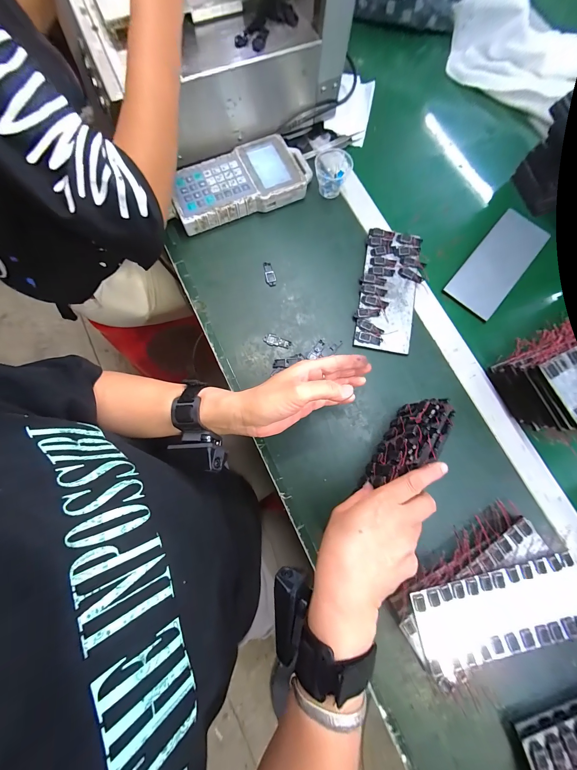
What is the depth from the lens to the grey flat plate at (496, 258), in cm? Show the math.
Edge pixels: (530, 220), (464, 307)
Real size across the line of sight ≈ 17.2 cm
Apparent size = √((530 − 464)² + (307 − 220)²) = 109 px
Focal length ≈ 270 px
Depth = focal length × real size / apparent size = 270 × 17.2 / 109 = 42.6 cm
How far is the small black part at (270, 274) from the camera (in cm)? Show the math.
Edge pixels: (268, 262), (271, 287)
Real size across the line of sight ≈ 3.9 cm
Apparent size = √((271 − 268)² + (287 − 262)²) = 25 px
Depth = focal length × real size / apparent size = 270 × 3.9 / 25 = 42.1 cm
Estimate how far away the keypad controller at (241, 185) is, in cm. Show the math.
Edge pixels: (174, 206), (305, 161)
Real size across the line of sight ≈ 22.2 cm
Apparent size = √((305 − 174)² + (206 − 161)²) = 139 px
Depth = focal length × real size / apparent size = 270 × 22.2 / 139 = 43.1 cm
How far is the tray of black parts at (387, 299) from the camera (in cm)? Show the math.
Edge pixels: (399, 232), (379, 350)
Real size across the line of sight ≈ 18.1 cm
Apparent size = √((399 − 379)² + (350 − 232)²) = 120 px
Depth = focal length × real size / apparent size = 270 × 18.1 / 120 = 40.7 cm
